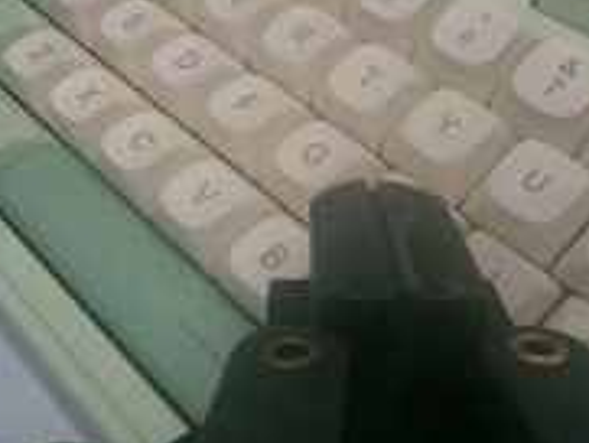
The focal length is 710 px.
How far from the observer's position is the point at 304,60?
0.139m

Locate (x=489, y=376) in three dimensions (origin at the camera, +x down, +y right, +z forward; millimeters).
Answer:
(15, 19, 69)

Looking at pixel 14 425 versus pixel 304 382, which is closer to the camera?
pixel 304 382

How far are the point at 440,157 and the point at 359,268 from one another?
45 mm

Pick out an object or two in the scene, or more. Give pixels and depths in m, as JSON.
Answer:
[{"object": "green space bar", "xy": [105, 262], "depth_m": 0.125}]

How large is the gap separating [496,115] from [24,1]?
0.113 m

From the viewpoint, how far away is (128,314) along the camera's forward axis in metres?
0.118

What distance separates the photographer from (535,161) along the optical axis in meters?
0.117

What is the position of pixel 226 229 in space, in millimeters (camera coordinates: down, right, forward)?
(1, -11, 121)

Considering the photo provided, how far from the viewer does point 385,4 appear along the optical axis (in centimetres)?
14.0

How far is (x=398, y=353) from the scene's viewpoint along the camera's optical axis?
0.254ft

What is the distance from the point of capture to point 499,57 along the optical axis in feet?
0.418

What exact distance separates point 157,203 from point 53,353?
0.104 feet

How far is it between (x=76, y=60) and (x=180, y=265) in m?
0.057

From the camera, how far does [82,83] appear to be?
5.77 inches

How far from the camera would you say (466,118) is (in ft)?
0.407

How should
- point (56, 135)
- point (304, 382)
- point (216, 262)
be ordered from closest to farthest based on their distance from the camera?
point (304, 382) → point (216, 262) → point (56, 135)

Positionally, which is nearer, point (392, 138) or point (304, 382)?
point (304, 382)
